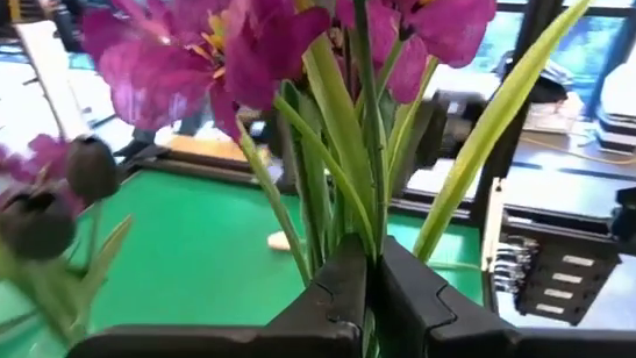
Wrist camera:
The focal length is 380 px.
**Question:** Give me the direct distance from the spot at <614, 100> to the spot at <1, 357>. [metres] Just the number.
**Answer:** 3.811

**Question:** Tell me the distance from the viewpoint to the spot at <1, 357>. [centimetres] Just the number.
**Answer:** 46.0

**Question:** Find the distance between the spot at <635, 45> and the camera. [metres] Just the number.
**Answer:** 2.777

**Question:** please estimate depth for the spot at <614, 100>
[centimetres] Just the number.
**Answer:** 294.1

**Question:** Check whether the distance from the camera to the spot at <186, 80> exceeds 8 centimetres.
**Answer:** Yes

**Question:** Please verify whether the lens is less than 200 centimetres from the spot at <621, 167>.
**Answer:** No

